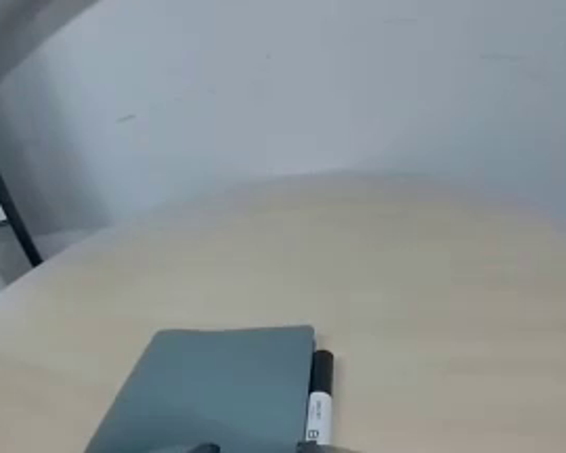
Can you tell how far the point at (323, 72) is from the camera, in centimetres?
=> 70.0 centimetres
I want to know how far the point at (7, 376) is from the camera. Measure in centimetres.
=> 26.9 centimetres
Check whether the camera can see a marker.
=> yes
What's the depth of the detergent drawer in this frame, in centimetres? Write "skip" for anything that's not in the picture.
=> skip
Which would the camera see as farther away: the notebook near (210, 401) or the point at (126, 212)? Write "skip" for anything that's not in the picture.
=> the point at (126, 212)
